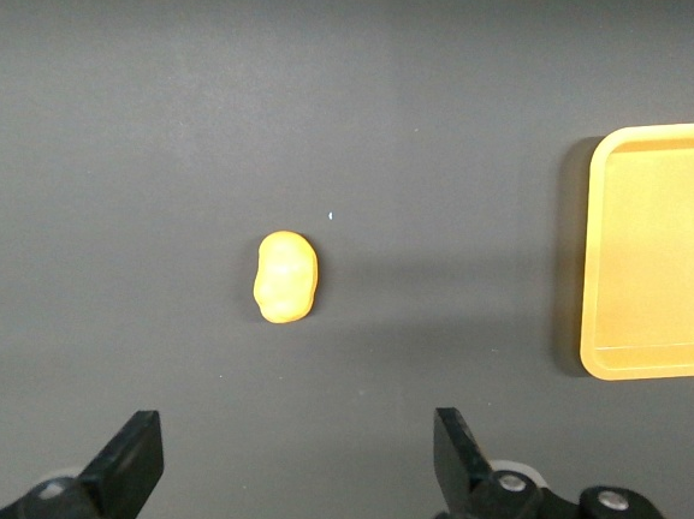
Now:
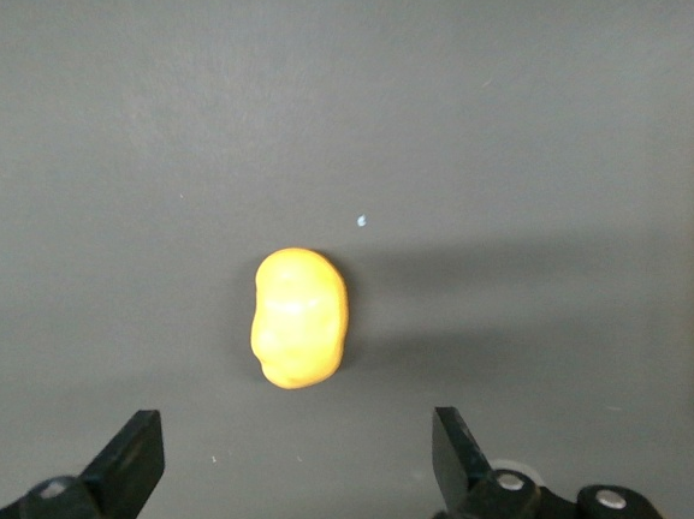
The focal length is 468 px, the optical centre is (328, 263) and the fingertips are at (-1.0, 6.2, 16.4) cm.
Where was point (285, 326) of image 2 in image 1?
[277, 281]
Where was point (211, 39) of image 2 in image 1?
[236, 89]
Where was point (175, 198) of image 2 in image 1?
[205, 193]
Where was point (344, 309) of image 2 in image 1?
[316, 273]
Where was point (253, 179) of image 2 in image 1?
[259, 184]
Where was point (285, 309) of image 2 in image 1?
[278, 270]
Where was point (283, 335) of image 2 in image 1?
[276, 287]
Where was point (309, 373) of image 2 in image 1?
[292, 313]
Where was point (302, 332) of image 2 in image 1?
[288, 285]
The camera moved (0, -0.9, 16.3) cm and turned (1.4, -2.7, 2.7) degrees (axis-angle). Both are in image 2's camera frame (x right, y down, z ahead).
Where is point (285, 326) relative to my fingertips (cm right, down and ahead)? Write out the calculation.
Match in image 1: (277, 281)
Lens distortion: small
Corrected for the turn = (277, 281) rotated by (-1.4, 2.7, -2.7) degrees = (300, 294)
Parallax in y = 294 - 326 = -32 px
Pixels from centre = 294 - 263 = 31 px
Depth = (focal length × move down - pixels from centre × move ahead) / parallax = (468 × (-0.9) - 31 × 16.3) / (-32) = (-421.2 - 505.3) / (-32) = -926.5 / (-32) = 29.0 cm
Right of the camera = (x - centre x) × depth / focal length = (285 - 328) × 29.0 / 468 = -2.7 cm
Down from the camera = (y - centre y) × depth / focal length = (326 - 263) × 29.0 / 468 = 3.9 cm
From the fingertips = (right, down, depth) - fingertips = (-2.7, 3.9, 29.0) - (-1.0, 6.2, 16.4) = (-1.7, -2.3, 12.6) cm
Would closing now pinch that exact spot? no
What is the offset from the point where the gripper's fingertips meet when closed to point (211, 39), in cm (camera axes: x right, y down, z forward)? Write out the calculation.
Match in image 1: (236, 89)
Lens distortion: small
Corrected for the turn = (236, 89) rotated by (-1.4, 2.7, -2.7) degrees = (252, 107)
Parallax in y = 107 - 39 = 68 px
Pixels from centre = 107 - 263 = -156 px
Depth = (focal length × move down - pixels from centre × move ahead) / parallax = (468 × (-0.9) - (-156) × 16.3) / 68 = (-421.2 - (-2542.8)) / 68 = 2121.6 / 68 = 31.2 cm
Right of the camera ≈ -7.9 cm
Down from the camera ≈ -15.1 cm
From the fingertips = (right, down, depth) - fingertips = (-7.9, -15.1, 31.2) - (-1.0, 6.2, 16.4) = (-6.9, -21.3, 14.8) cm
Would closing now pinch that exact spot? no
